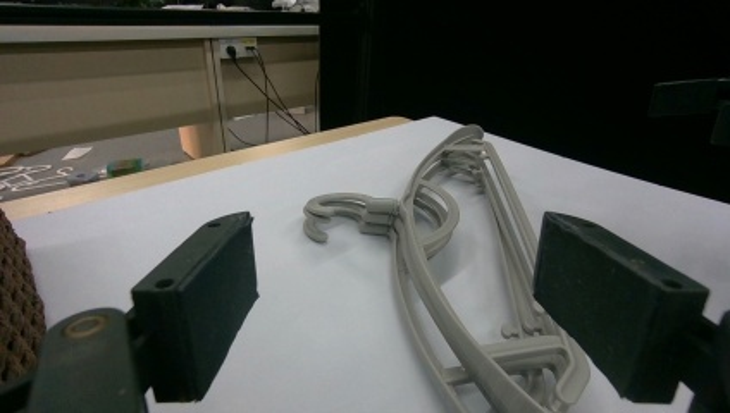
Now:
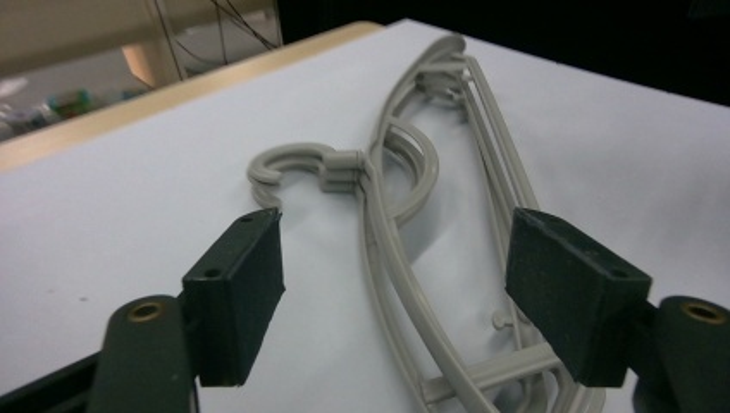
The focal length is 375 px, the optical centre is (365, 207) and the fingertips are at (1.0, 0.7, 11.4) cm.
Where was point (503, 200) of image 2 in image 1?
[514, 251]
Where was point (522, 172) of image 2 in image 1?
[531, 233]
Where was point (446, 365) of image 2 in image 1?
[466, 347]
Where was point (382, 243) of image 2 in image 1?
[412, 267]
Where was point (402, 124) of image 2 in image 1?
[430, 185]
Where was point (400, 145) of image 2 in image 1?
[427, 203]
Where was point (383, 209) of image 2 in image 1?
[414, 238]
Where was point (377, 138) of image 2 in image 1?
[410, 192]
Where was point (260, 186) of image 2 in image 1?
[314, 220]
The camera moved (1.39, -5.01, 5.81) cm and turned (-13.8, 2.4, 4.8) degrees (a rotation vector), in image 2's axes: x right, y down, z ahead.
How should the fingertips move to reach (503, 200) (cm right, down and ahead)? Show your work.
Match in image 1: (514, 251)
Lens distortion: small
With the camera's turn undone = (514, 251) rotated by (13.8, -2.4, -4.8) degrees = (496, 148)
Shift in y = 148 - 200 = -52 px
Pixels from centre = 148 - 207 = -59 px
Depth = (focal length · move down - pixels from centre · move ahead) / shift = (375 · (-5.01) - (-59) · 5.81) / (-52) = (-1878.75 - (-342.79)) / (-52) = -1535.96 / (-52) = 29.5 cm
Right of the camera = (x - centre x) · depth / focal length = (503 - 365) · 29.5 / 375 = 10.9 cm
Down from the camera = (y - centre y) · depth / focal length = (200 - 207) · 29.5 / 375 = -0.6 cm
From the fingertips = (right, down, depth) - fingertips = (10.9, -0.6, 29.5) - (1.0, 0.7, 11.4) = (9.9, -1.3, 18.1) cm
Would the fingertips close on that exact spot? no
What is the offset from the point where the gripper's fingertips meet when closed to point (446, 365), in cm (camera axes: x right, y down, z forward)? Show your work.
Match in image 1: (466, 347)
Lens distortion: small
With the camera's turn undone = (466, 347) rotated by (13.8, -2.4, -4.8) degrees = (451, 243)
Shift in y = 243 - 365 = -122 px
Pixels from centre = 243 - 207 = 36 px
Depth = (focal length · move down - pixels from centre · move ahead) / shift = (375 · (-5.01) - 36 · 5.81) / (-122) = (-1878.75 - 209.16) / (-122) = -2087.91 / (-122) = 17.1 cm
Right of the camera = (x - centre x) · depth / focal length = (446 - 365) · 17.1 / 375 = 3.7 cm
Down from the camera = (y - centre y) · depth / focal length = (365 - 207) · 17.1 / 375 = 7.2 cm
From the fingertips = (right, down, depth) - fingertips = (3.7, 7.2, 17.1) - (1.0, 0.7, 11.4) = (2.7, 6.5, 5.7) cm
Would the fingertips close on that exact spot? no
